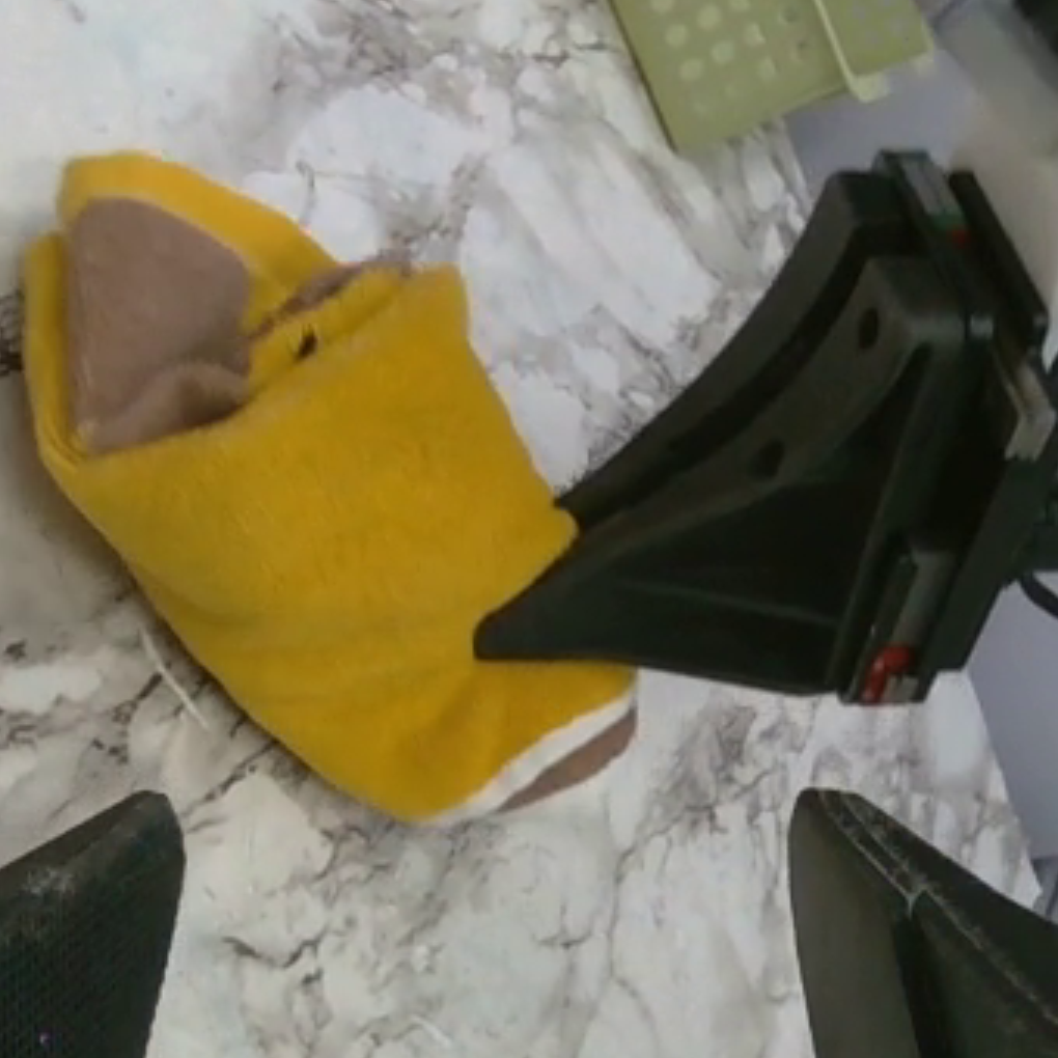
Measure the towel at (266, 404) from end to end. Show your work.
Real size ≈ 15.6 cm
Endpoints: (155, 159), (456, 819)
Apparent size = √((456 − 155)² + (819 − 159)²) = 725 px
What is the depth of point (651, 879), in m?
0.429
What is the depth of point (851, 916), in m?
0.122
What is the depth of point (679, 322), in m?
0.558
